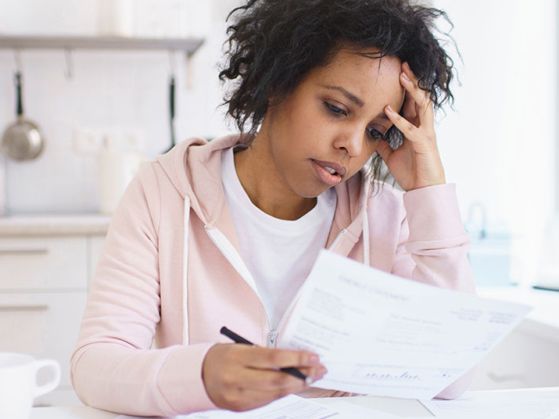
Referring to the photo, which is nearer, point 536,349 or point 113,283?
point 113,283

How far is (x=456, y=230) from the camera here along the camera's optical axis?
96 centimetres

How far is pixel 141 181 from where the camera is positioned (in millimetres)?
1011

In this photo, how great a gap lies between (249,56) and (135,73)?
167 centimetres

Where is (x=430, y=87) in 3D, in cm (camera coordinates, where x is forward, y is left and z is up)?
(101, -24, 20)

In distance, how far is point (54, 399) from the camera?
2032 mm

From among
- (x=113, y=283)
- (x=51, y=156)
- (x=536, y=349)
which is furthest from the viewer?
(x=51, y=156)

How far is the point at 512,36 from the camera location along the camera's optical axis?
215 centimetres

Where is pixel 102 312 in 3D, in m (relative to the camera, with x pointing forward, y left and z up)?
(0.85, 0.25, -0.14)

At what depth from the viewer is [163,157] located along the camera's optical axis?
105 cm

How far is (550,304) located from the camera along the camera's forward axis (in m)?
1.63

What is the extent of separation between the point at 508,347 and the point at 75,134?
6.08ft

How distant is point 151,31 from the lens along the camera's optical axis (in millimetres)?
2510

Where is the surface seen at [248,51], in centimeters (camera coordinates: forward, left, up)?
(106, 5, 27)

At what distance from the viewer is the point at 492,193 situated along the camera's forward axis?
2.16 m

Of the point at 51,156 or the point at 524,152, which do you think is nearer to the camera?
the point at 524,152

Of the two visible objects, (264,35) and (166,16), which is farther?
(166,16)

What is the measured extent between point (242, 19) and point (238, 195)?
306 mm

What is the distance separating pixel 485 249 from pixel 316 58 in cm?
120

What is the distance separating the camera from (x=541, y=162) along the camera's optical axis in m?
2.15

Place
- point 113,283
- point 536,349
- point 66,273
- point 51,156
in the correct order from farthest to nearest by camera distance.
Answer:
point 51,156 → point 66,273 → point 536,349 → point 113,283

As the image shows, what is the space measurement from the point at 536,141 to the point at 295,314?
1.82 metres

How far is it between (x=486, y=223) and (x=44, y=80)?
1824 mm
